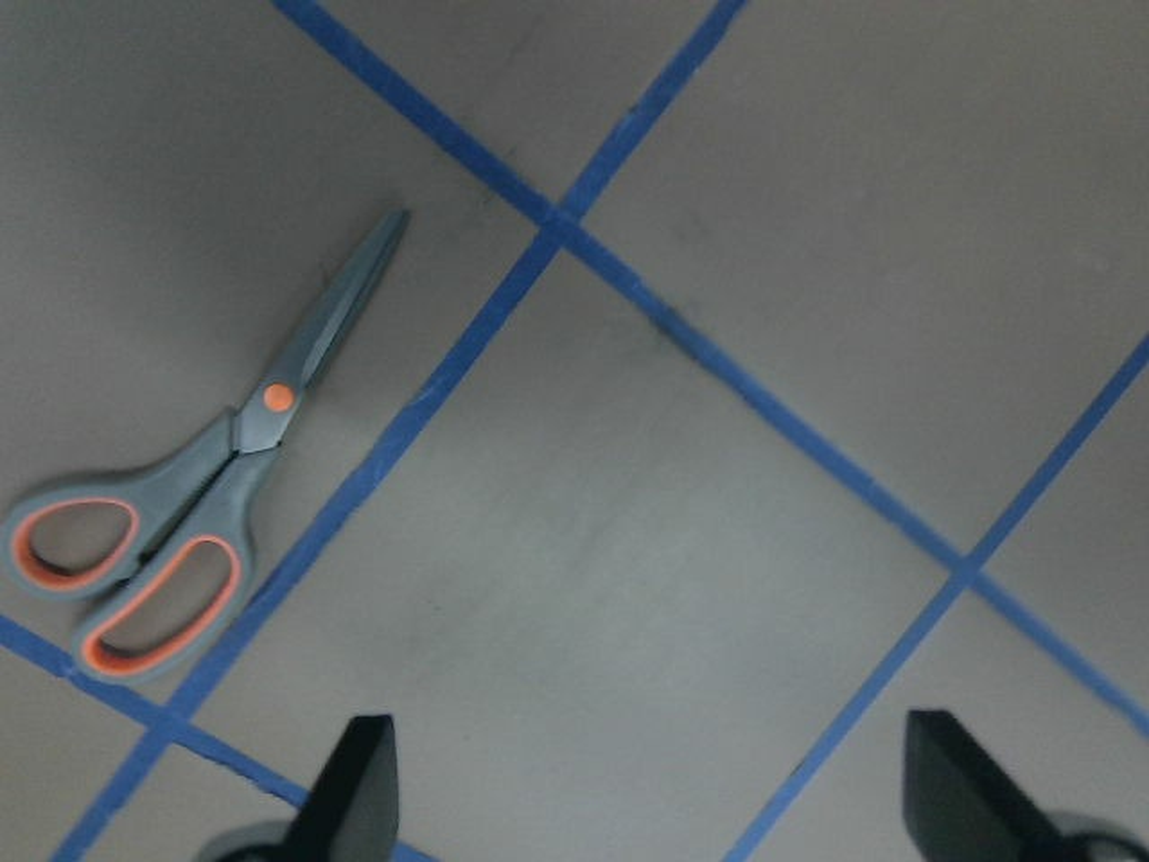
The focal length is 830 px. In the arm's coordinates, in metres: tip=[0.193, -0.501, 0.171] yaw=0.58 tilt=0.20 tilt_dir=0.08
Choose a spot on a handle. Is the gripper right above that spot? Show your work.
Handle: at (218, 521)
Going straight down, the gripper lands at: (534, 493)
Gap right in the image ≈ -0.116 m
Gap up in the image ≈ 0.000 m
Image right, in the arm's axes = (cos(yaw), sin(yaw)) = (cos(0.58), sin(0.58)) = (0.836, 0.548)
Image up, in the arm's axes = (-sin(yaw), cos(yaw)) = (-0.548, 0.836)
Move = gap right · image right + gap up · image up = -0.116 · (0.836, 0.548) + 0.000 · (-0.548, 0.836) = (-0.097, -0.064) m
Target = tip + move = (0.193, -0.501) + (-0.097, -0.064) = (0.096, -0.565) m
Length of the move = √((-0.097)² + (-0.064)²) = 0.116 m
Lined up (within 0.02 m)? 0.116 ≥ 0.02, so no
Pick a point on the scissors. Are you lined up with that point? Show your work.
Scissors: at (185, 503)
Going straight down, the gripper lands at: (534, 493)
Gap right in the image ≈ -0.127 m
Gap up in the image ≈ 0.007 m
Image right, in the arm's axes = (cos(yaw), sin(yaw)) = (cos(0.58), sin(0.58)) = (0.836, 0.548)
Image up, in the arm's axes = (-sin(yaw), cos(yaw)) = (-0.548, 0.836)
Move = gap right · image right + gap up · image up = -0.127 · (0.836, 0.548) + 0.007 · (-0.548, 0.836) = (-0.110, -0.064) m
Target = tip + move = (0.193, -0.501) + (-0.110, -0.064) = (0.083, -0.565) m
Length of the move = √((-0.110)² + (-0.064)²) = 0.127 m
Lined up (within 0.02 m)? 0.127 ≥ 0.02, so no
